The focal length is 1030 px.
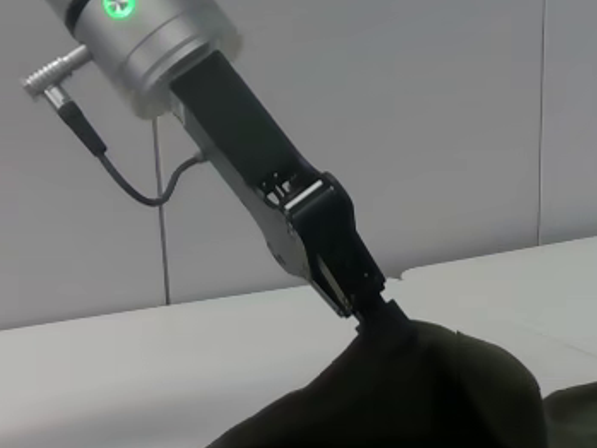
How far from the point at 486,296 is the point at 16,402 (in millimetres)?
389

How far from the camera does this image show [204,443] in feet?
1.935

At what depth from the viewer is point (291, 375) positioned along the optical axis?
0.691m

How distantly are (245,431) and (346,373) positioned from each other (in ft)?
0.200

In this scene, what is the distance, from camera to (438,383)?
0.538m

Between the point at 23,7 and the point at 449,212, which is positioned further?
the point at 449,212

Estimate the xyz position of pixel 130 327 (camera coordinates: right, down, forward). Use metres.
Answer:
(-0.131, 0.081, 0.819)

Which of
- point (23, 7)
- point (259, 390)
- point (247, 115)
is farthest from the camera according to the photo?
point (23, 7)

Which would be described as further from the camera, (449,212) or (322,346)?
(449,212)

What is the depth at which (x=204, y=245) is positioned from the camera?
2.916 feet

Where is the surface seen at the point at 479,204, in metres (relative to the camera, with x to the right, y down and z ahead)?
(0.177, -0.019, 1.005)

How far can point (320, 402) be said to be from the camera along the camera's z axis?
531 mm

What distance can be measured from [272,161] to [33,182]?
0.363m

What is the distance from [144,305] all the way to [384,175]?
24.9cm

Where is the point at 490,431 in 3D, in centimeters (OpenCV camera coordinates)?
(9.8, 10.7, 52.4)

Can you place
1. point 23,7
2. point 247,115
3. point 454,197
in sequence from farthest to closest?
point 454,197 → point 23,7 → point 247,115

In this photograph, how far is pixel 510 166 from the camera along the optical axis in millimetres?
1011

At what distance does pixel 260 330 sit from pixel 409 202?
0.242 meters

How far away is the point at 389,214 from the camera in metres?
0.962

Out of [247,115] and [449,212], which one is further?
[449,212]

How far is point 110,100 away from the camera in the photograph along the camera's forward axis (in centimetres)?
83.1

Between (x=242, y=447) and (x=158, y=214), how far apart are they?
0.367 m

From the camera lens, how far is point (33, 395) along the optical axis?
678mm
